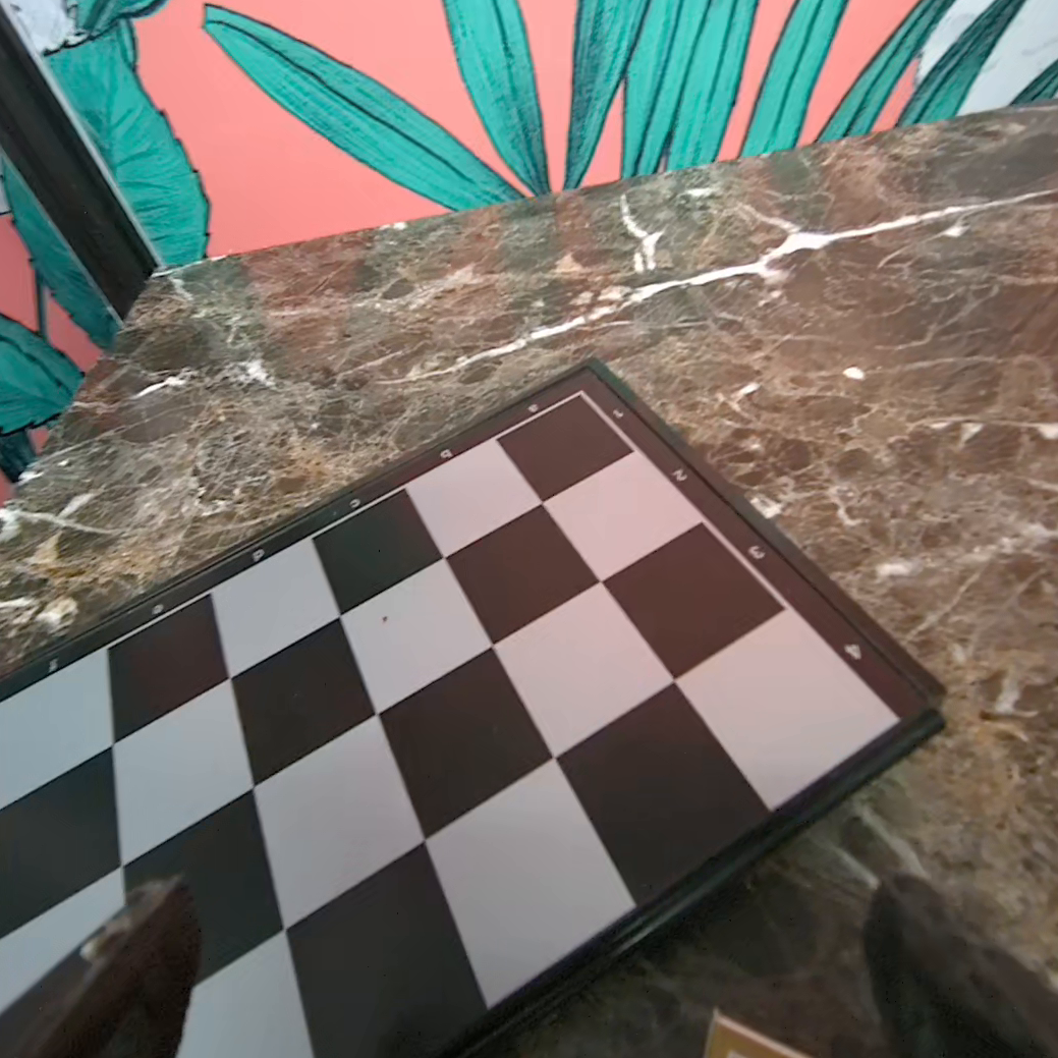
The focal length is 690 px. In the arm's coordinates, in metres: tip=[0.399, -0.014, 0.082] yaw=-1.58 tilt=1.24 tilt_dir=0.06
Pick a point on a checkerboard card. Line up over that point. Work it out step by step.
Checkerboard card: at (495, 706)
Going straight down, the gripper lands at: (569, 983)
Offset right in the image ≈ -0.014 m
Offset up in the image ≈ 0.052 m
Image right, in the arm's axes = (cos(yaw), sin(yaw)) = (cos(-1.58), sin(-1.58)) = (-0.009, -1.000)
Image up, in the arm's axes = (-sin(yaw), cos(yaw)) = (1.000, -0.009)
Move = offset right × image right + offset up × image up = -0.014 × (-0.009, -1.000) + 0.052 × (1.000, -0.009) = (0.052, 0.014) m
New position = tip + move = (0.399, -0.014) + (0.052, 0.014) = (0.451, 0.000) m
Length of the move = √(0.052² + 0.014²) = 0.054 m
Already lined up (within 0.02 m)? 0.054 ≥ 0.02, so no
